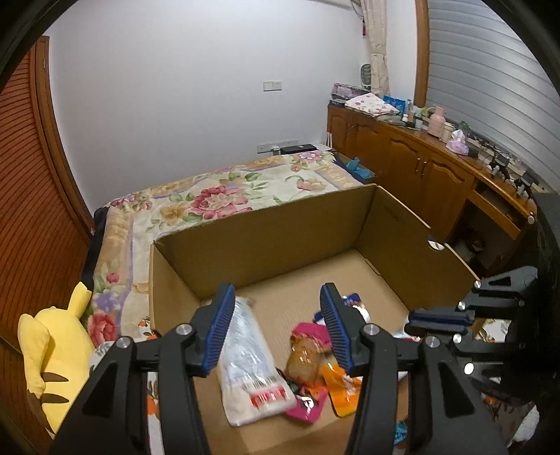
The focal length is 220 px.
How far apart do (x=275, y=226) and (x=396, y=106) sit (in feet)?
6.046

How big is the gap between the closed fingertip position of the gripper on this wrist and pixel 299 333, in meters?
0.116

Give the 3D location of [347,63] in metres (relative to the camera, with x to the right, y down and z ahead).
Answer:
(0.691, -1.710, 1.590)

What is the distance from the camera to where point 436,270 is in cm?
20.9

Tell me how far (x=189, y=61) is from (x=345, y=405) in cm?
197.2

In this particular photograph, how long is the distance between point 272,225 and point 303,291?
111 millimetres

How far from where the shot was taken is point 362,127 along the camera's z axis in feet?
5.123

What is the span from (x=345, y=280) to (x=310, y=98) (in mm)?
2000

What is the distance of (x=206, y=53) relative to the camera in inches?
46.35

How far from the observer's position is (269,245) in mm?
273

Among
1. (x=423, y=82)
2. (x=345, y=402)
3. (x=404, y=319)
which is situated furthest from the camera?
(x=423, y=82)

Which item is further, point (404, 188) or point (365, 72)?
point (365, 72)

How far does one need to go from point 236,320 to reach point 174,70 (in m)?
1.815

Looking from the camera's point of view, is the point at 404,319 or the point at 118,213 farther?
the point at 118,213

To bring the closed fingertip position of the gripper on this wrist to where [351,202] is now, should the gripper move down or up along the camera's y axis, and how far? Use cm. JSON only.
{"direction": "up", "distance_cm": 7.6}

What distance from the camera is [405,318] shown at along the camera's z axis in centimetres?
25.3

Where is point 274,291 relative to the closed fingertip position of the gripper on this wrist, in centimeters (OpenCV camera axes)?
(-0.6, 4.9, 16.9)

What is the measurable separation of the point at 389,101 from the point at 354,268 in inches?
72.38

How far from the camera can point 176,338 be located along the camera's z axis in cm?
7.0

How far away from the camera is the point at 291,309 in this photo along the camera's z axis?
0.912 feet

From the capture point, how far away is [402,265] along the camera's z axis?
266 mm

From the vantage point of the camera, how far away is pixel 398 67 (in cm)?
126.0

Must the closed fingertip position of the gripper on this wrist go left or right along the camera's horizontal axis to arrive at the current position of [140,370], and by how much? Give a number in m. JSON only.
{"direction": "left", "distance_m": 0.055}

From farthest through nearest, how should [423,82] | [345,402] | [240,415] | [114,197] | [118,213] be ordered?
[114,197] > [423,82] > [118,213] > [345,402] > [240,415]

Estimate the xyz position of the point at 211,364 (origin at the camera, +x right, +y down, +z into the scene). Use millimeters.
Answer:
(-27, 53, 71)

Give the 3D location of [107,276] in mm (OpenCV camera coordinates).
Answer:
(-552, 142, 520)

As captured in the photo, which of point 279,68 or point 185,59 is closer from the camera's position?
point 185,59
